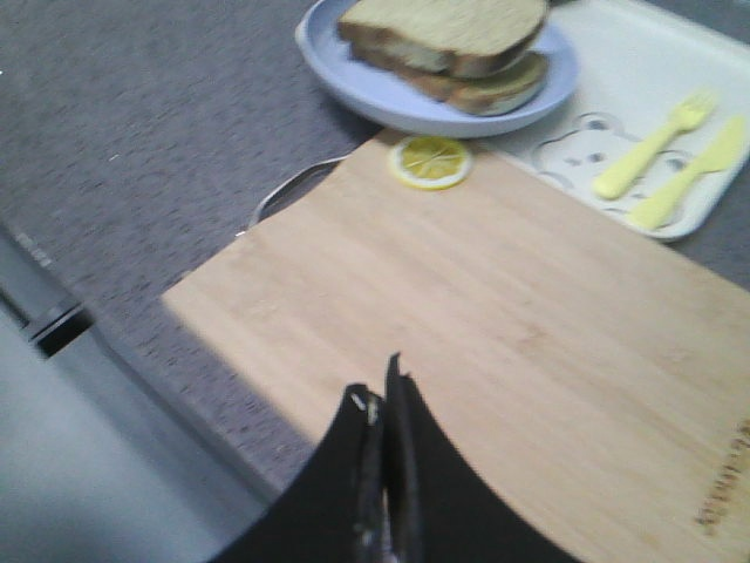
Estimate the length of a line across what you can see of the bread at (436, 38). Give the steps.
Physical span ≈ 14.8 cm
Edge pixels: (341, 38), (534, 38)
Span in the image = 534 - 341 = 193 px
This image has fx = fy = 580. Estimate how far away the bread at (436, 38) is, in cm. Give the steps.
Depth = focal length · physical span / span in the image = 580 · 14.8 / 193 = 44.5 cm
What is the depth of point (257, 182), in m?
0.431
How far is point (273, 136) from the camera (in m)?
0.462
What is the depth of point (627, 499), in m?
0.282
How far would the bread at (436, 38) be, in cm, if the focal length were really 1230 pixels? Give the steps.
Depth = focal length · physical span / span in the image = 1230 · 14.8 / 193 = 94.3 cm
